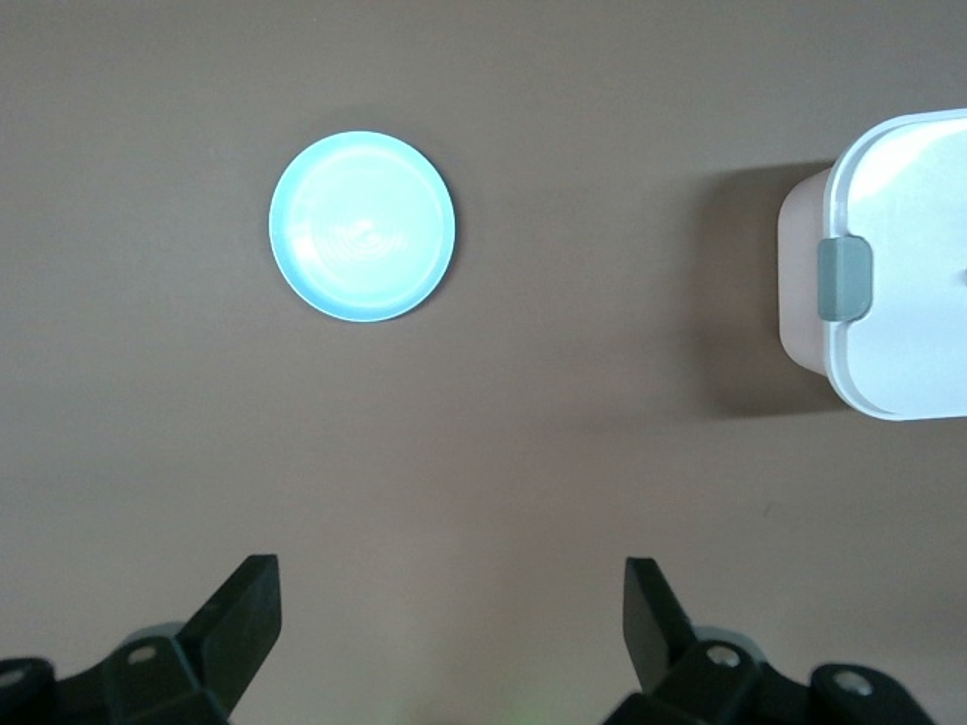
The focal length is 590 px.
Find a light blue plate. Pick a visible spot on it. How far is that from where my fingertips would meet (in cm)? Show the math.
Where the fingertips would meet: pixel (451, 590), depth ≈ 16.4 cm
Light blue plate: pixel (360, 212), depth ≈ 59.0 cm
Ahead = object depth - fingertip depth = 59.0 - 16.4 = 42.6 cm
Right of the fingertips ≈ -11.9 cm
Down from the fingertips ≈ -22.0 cm
Total distance = √(ahead² + right² + down²) = √(42.6² + (-11.9)² + (-22.0)²) = 49.4 cm
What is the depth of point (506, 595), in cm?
66.4
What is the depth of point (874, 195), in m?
0.445
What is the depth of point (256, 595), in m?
0.137
